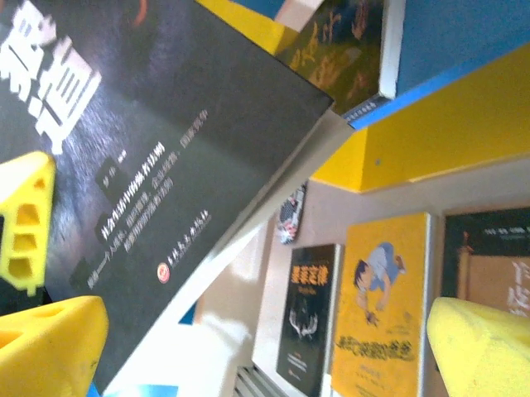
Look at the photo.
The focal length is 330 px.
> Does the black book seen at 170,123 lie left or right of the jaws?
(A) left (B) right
(A)
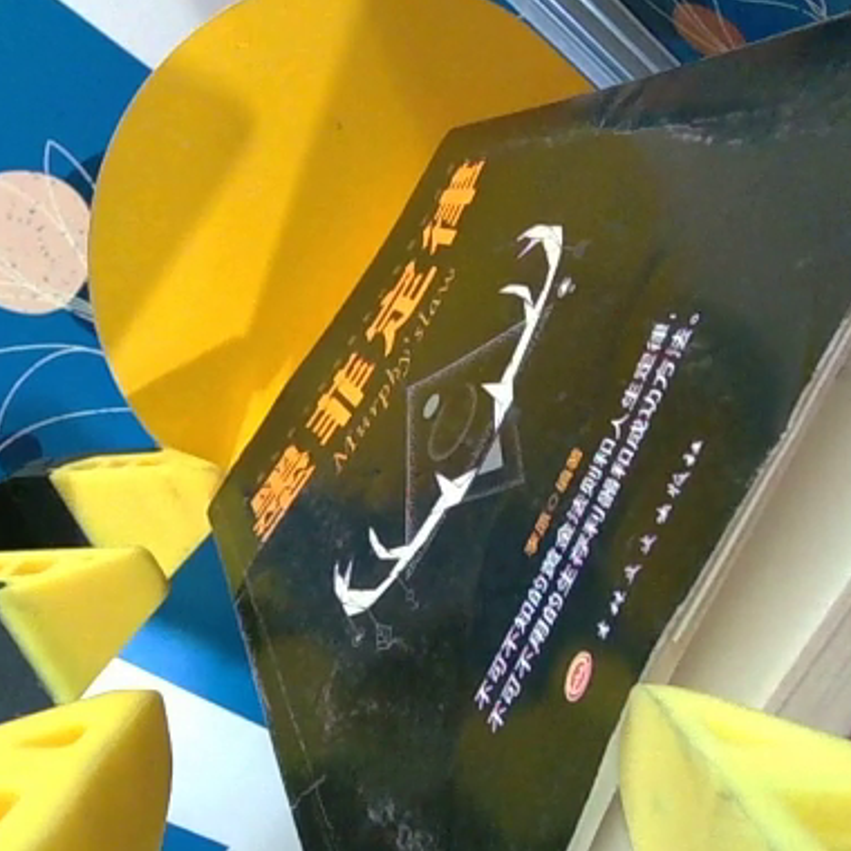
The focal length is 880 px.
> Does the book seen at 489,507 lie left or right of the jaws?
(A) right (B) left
(A)
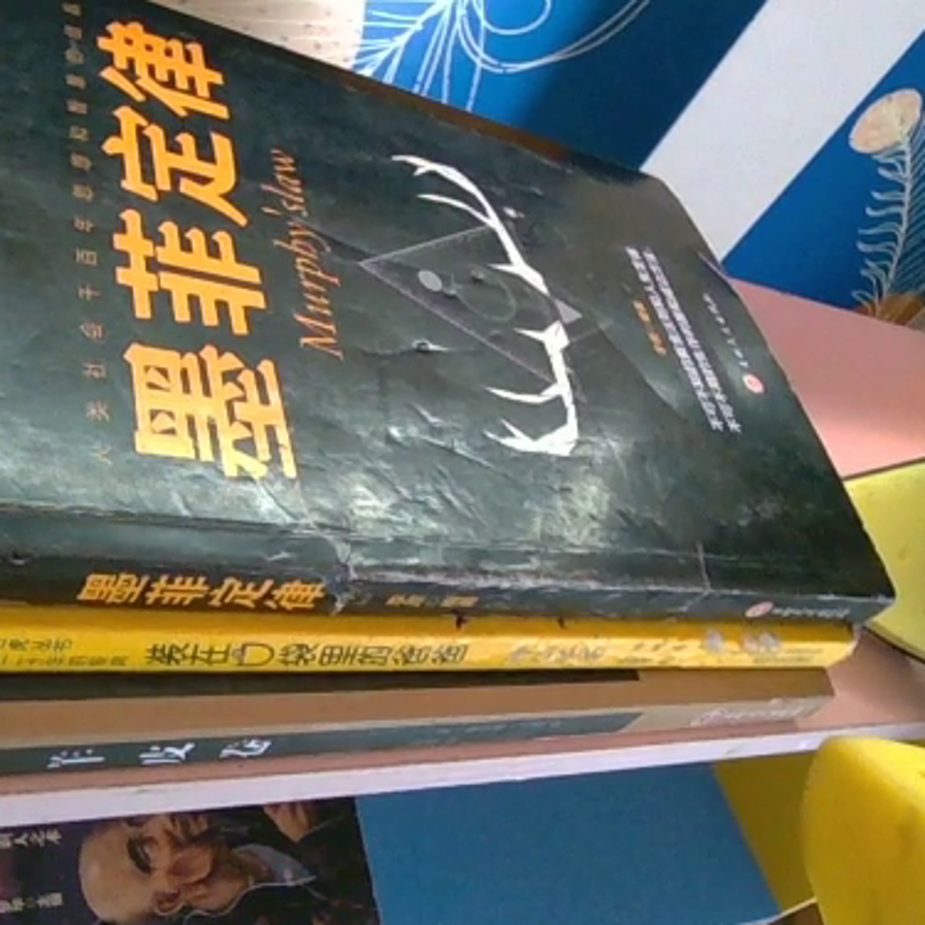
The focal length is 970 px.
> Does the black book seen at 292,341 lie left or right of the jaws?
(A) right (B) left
(B)
